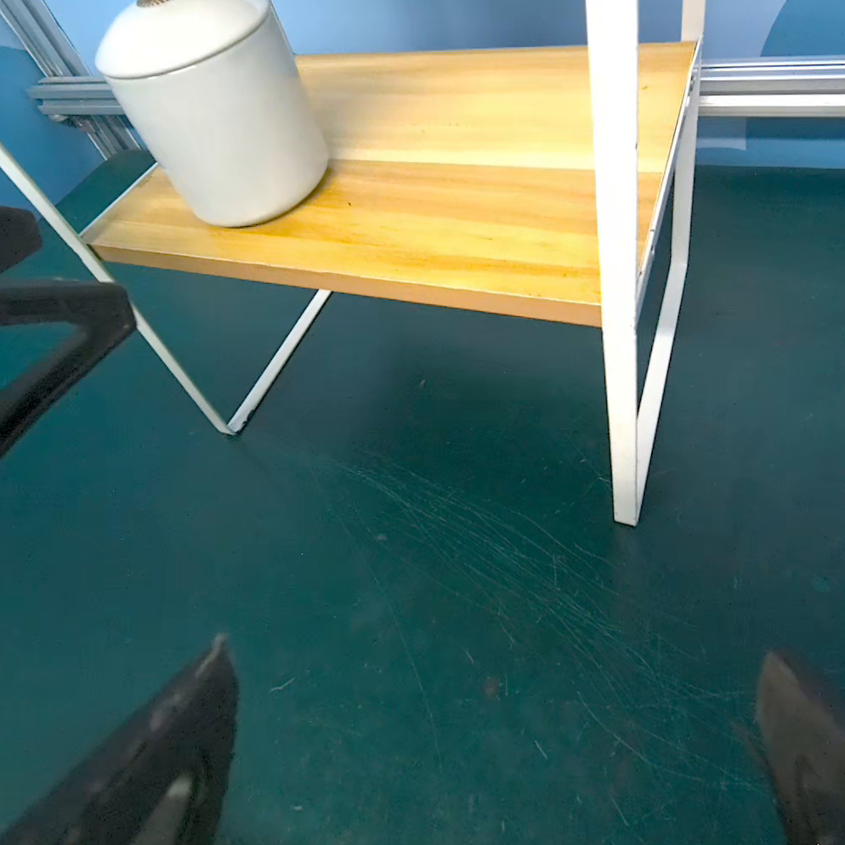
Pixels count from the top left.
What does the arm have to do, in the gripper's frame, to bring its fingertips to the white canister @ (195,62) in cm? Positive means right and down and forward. -12.2, -8.7, 19.9
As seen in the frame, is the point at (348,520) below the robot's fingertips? no
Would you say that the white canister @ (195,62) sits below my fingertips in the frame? no
